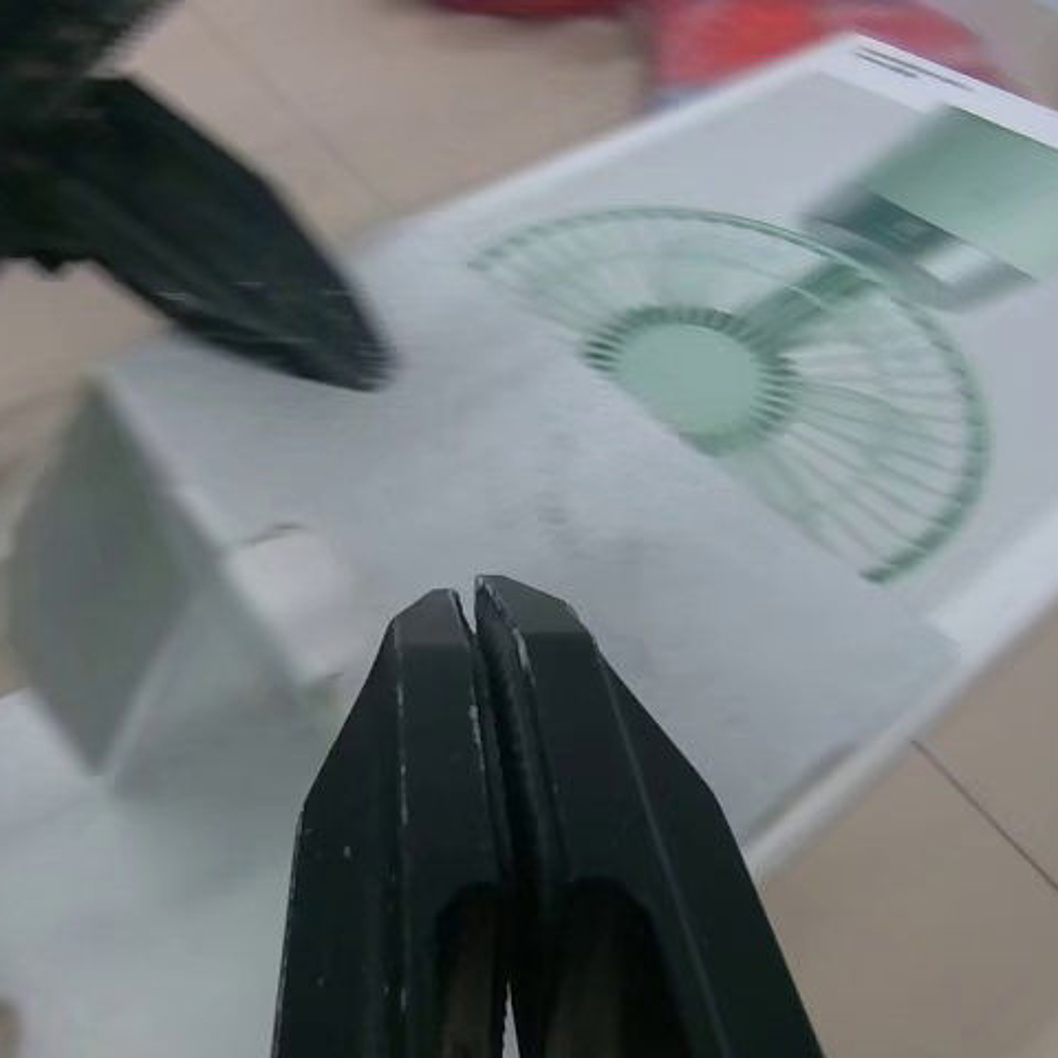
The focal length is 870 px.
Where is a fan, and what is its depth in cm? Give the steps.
Location: (790, 364)
Opposite edges: (594, 213), (972, 503)
Apparent span = √((972 − 594)² + (503 − 213)²) = 476 px
Actual span ≈ 9.6 cm
Distance = focal length × actual span ÷ apparent span = 870 × 9.6 ÷ 476 = 17.5 cm
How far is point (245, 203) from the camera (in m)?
0.162
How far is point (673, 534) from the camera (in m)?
0.136
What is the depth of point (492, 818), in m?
0.063
